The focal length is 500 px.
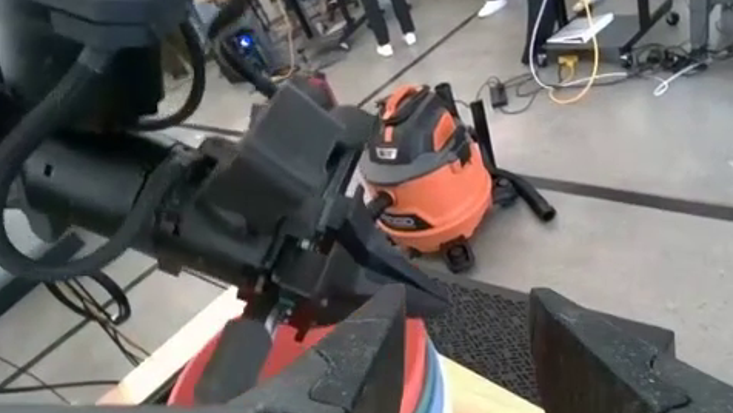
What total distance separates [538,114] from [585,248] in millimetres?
1057

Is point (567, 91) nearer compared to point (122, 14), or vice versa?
point (122, 14)

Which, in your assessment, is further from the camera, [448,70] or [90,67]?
[448,70]

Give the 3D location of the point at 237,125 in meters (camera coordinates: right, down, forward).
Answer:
(-0.882, -0.560, 3.605)

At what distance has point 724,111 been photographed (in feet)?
6.534

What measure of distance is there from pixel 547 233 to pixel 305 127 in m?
1.773

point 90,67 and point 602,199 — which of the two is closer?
point 90,67

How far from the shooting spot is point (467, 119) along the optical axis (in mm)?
2283

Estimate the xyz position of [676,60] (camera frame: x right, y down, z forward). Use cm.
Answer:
(156.9, -74.0, 237.9)

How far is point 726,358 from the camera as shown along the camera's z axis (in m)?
1.197

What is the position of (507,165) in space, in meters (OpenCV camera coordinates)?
(0.664, -0.192, 2.295)

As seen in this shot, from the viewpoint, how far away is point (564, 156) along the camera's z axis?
217.4 cm

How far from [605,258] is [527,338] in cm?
90.9

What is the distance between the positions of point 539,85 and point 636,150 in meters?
0.871

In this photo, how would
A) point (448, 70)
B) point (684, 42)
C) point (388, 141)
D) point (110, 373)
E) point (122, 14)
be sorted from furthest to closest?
point (448, 70)
point (684, 42)
point (110, 373)
point (388, 141)
point (122, 14)

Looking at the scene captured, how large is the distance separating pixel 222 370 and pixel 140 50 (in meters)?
0.131

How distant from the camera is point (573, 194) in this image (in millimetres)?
1945

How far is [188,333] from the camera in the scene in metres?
0.813

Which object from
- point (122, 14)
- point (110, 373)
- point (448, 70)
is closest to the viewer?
point (122, 14)

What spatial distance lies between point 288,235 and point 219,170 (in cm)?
4.5

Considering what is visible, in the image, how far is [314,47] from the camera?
4.421m

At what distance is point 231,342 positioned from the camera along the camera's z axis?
0.678ft

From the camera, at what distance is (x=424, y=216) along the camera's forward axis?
70.30 inches
